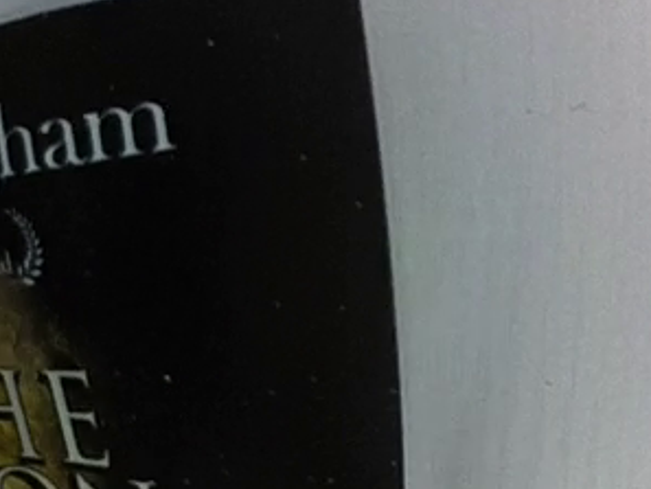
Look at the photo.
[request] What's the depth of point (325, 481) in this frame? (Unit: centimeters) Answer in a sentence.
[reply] The estimated depth of point (325, 481) from the camera is 8.3cm.
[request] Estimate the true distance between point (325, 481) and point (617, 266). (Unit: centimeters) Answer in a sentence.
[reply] Taking depth into account, point (325, 481) and point (617, 266) are 4.3cm apart.
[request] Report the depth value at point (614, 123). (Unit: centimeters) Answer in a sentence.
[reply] In this image, the depth of point (614, 123) is roughly 8.3cm.
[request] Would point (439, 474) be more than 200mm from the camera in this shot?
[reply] no
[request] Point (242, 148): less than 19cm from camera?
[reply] yes
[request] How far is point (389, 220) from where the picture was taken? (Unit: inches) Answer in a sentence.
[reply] Measured from the camera, point (389, 220) is 3.2in away.
